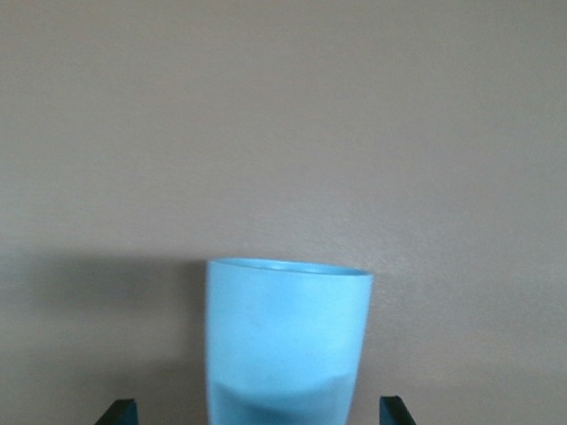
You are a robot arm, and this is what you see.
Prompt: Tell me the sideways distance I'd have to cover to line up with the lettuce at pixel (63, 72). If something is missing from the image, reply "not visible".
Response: not visible

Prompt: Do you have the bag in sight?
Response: No.

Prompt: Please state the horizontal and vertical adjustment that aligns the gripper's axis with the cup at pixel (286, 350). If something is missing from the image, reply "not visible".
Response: It needs 11mm to the right and 22mm up.

